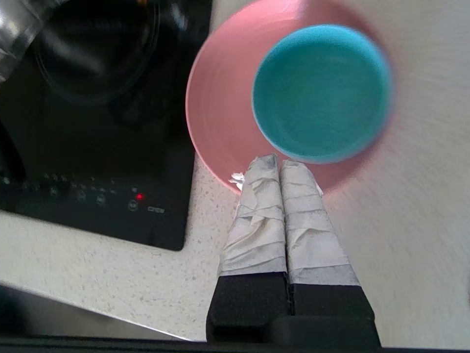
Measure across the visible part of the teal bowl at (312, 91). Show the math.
Real span: about 12.0 cm
Edge pixels: (255, 77), (388, 110)
Span in pixels = sqrt((388 - 255)^2 + (110 - 77)^2) = 137 px
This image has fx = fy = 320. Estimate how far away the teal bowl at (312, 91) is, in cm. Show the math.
Depth = focal length * real span / span in pixels = 320 * 12.0 / 137 = 28.0 cm
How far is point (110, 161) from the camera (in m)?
0.387
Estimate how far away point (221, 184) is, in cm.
35.3
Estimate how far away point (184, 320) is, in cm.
37.3
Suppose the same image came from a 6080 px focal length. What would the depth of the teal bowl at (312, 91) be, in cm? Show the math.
Depth = focal length * real span / span in pixels = 6080 * 12.0 / 137 = 532.6 cm
